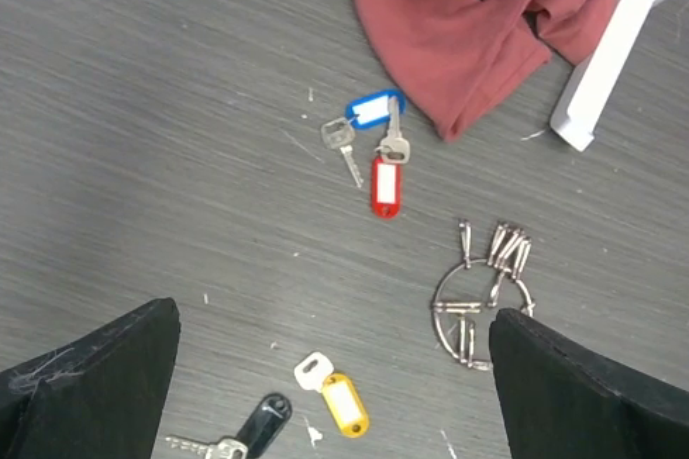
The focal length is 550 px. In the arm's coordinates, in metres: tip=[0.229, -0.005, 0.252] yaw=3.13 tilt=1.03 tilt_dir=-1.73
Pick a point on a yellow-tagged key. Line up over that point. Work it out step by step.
Yellow-tagged key: pixel (338, 393)
Spot straight below the gripper: (253, 317)
Gap right in the picture ≈ 0.061 m
Gap up in the picture ≈ -0.052 m
Picture right, in the arm's axes = (cos(yaw), sin(yaw)) = (cos(3.13), sin(3.13)) = (-1.000, 0.012)
Picture up, in the arm's axes = (-sin(yaw), cos(yaw)) = (-0.012, -1.000)
Move = gap right × picture right + gap up × picture up = 0.061 × (-1.000, 0.012) + (-0.052) × (-0.012, -1.000) = (-0.060, 0.053) m
New position = tip + move = (0.229, -0.005) + (-0.060, 0.053) = (0.169, 0.048) m
Distance to move = √((-0.060)² + 0.053²) = 0.080 m
Already lined up (within 0.02 m)? 0.080 ≥ 0.02, so no
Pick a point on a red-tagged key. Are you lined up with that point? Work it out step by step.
Red-tagged key: pixel (386, 172)
Spot straight below the gripper: (253, 317)
Gap right in the picture ≈ 0.095 m
Gap up in the picture ≈ 0.109 m
Picture right, in the arm's axes = (cos(yaw), sin(yaw)) = (cos(3.13), sin(3.13)) = (-1.000, 0.012)
Picture up, in the arm's axes = (-sin(yaw), cos(yaw)) = (-0.012, -1.000)
Move = gap right × picture right + gap up × picture up = 0.095 × (-1.000, 0.012) + 0.109 × (-0.012, -1.000) = (-0.096, -0.108) m
New position = tip + move = (0.229, -0.005) + (-0.096, -0.108) = (0.133, -0.113) m
Distance to move = √((-0.096)² + (-0.108)²) = 0.144 m
Lined up (within 0.02 m)? 0.144 ≥ 0.02, so no
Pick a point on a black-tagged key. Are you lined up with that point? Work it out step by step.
Black-tagged key: pixel (271, 417)
Spot straight below the gripper: (253, 317)
Gap right in the picture ≈ 0.014 m
Gap up in the picture ≈ -0.068 m
Picture right, in the arm's axes = (cos(yaw), sin(yaw)) = (cos(3.13), sin(3.13)) = (-1.000, 0.012)
Picture up, in the arm's axes = (-sin(yaw), cos(yaw)) = (-0.012, -1.000)
Move = gap right × picture right + gap up × picture up = 0.014 × (-1.000, 0.012) + (-0.068) × (-0.012, -1.000) = (-0.013, 0.068) m
New position = tip + move = (0.229, -0.005) + (-0.013, 0.068) = (0.216, 0.063) m
Distance to move = √((-0.013)² + 0.068²) = 0.069 m
Lined up (within 0.02 m)? 0.069 ≥ 0.02, so no
